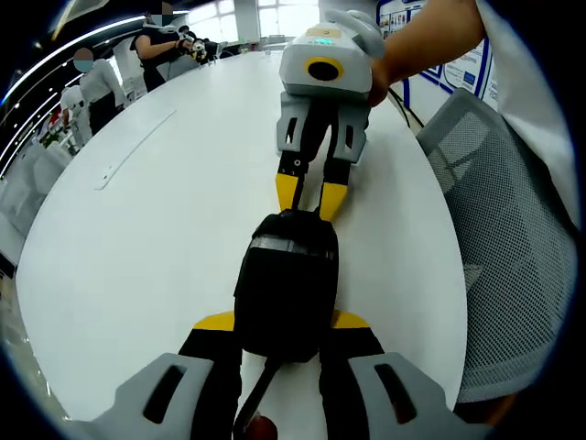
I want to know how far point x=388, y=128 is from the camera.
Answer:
30.5 cm
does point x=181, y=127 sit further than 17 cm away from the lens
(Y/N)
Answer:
Y
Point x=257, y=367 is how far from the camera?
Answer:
11.6 cm
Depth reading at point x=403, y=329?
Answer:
12.5 cm
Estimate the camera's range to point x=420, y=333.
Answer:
12.1 cm
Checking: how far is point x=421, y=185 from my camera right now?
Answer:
21.9 cm
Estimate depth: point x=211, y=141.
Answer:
28.3 cm
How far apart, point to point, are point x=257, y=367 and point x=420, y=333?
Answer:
14.0 cm
